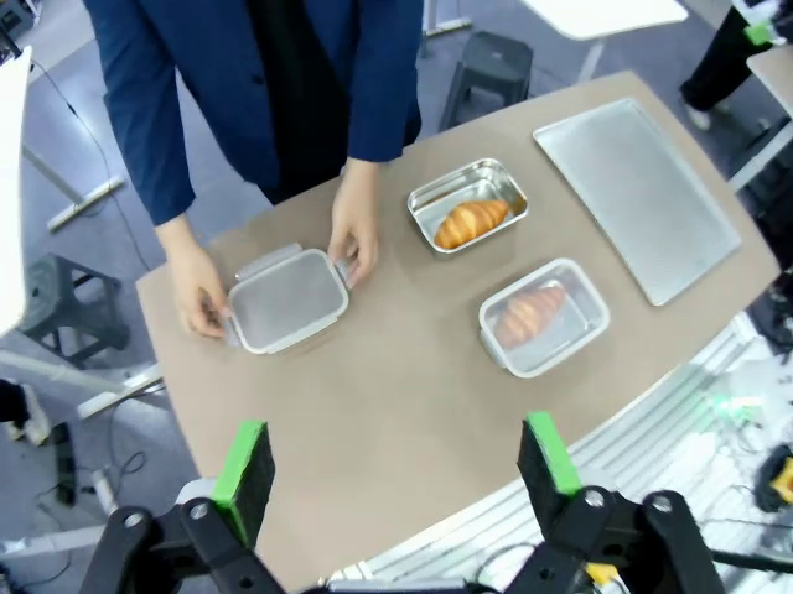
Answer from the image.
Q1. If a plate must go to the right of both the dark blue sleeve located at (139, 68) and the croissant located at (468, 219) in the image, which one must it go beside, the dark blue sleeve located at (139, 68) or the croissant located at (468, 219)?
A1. the croissant

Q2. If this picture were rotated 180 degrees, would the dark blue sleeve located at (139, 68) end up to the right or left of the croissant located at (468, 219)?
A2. right

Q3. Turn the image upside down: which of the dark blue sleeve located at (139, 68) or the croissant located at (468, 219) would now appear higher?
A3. the croissant

